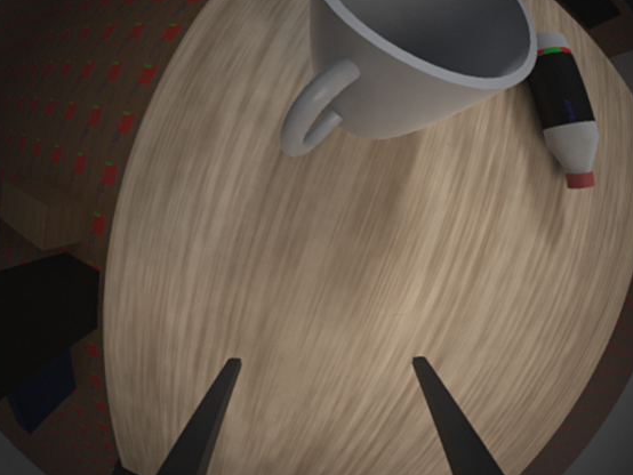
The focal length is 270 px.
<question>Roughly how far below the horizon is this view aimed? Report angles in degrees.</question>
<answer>83</answer>
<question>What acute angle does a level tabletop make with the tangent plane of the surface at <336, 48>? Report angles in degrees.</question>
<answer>89</answer>
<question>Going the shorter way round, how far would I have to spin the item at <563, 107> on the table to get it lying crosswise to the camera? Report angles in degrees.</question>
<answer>74</answer>
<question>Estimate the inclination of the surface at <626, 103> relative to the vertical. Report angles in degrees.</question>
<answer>90</answer>
